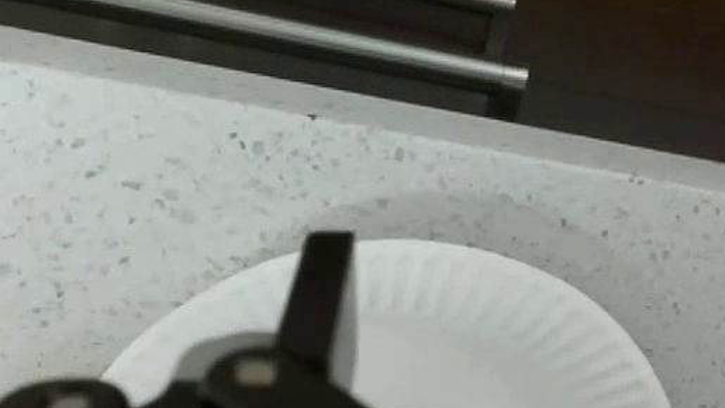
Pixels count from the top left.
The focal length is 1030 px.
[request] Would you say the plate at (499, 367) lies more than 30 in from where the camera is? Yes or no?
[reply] no
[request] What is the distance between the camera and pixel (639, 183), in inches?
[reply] 13.4 in
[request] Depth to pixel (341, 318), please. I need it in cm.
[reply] 13.5 cm
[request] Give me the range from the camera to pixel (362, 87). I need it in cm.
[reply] 39.1 cm
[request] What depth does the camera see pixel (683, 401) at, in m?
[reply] 0.373 m
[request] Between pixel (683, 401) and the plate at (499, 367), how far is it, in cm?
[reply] 7.3 cm
